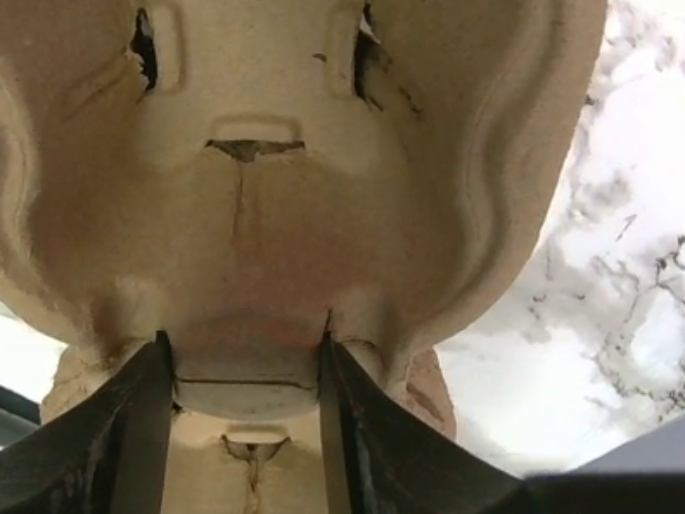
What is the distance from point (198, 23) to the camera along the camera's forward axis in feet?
0.448

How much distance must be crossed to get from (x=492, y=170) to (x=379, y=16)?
0.145 feet

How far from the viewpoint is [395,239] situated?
142 mm

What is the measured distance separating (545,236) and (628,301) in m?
0.047

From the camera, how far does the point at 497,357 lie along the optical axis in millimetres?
253

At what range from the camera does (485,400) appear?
0.269 meters

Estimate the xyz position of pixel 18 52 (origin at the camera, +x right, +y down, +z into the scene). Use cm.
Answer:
(-5.2, -3.3, 10.4)

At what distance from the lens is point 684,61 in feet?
0.605

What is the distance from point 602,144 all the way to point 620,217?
29 mm

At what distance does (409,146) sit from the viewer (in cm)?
13.9

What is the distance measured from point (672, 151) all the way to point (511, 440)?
0.453ft

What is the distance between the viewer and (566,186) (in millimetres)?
206

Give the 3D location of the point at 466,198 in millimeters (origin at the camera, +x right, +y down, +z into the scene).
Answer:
(21, -10, 119)

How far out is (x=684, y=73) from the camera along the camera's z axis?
187 millimetres

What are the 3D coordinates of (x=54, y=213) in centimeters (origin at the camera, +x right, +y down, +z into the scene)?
(-5.4, -0.8, 12.3)

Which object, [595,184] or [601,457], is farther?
[601,457]

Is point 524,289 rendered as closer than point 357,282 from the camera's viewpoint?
No

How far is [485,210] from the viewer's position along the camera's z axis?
0.388ft

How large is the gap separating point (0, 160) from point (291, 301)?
6.3 centimetres

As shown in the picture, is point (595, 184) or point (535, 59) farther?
point (595, 184)

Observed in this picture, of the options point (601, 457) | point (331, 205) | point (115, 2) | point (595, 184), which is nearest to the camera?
point (115, 2)

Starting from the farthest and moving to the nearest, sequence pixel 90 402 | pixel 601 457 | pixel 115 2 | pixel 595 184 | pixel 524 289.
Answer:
pixel 601 457 > pixel 524 289 > pixel 595 184 > pixel 115 2 > pixel 90 402
